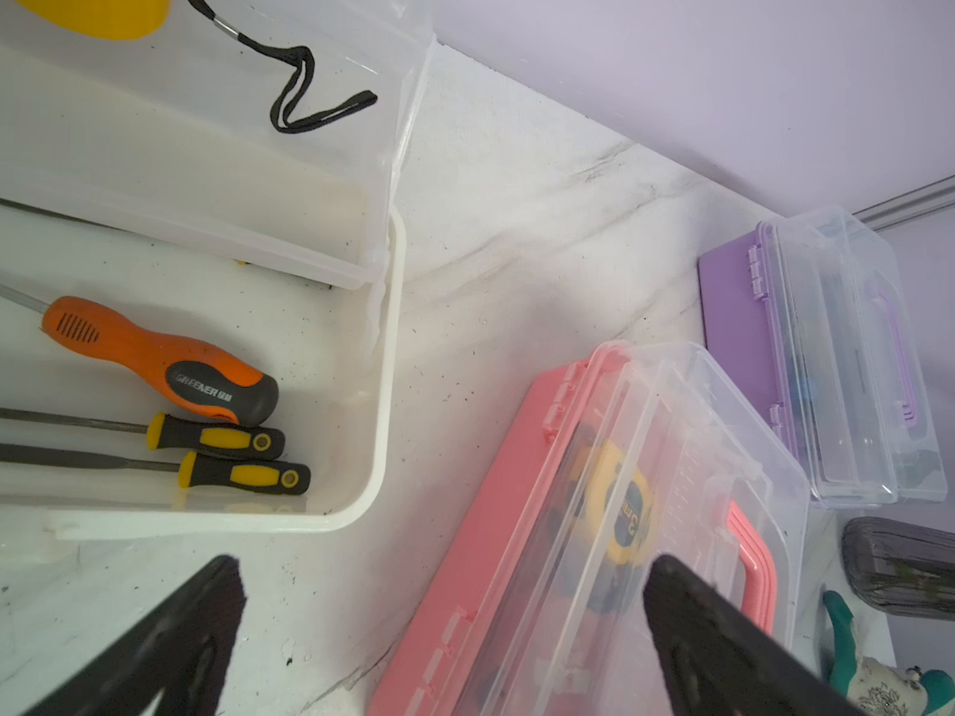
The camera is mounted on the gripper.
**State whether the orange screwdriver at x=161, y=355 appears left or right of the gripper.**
Left.

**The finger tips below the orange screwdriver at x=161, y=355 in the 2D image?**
Yep.

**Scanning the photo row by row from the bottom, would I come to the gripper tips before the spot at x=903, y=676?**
Nope.

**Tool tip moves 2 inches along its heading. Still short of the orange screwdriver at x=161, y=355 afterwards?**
Yep.

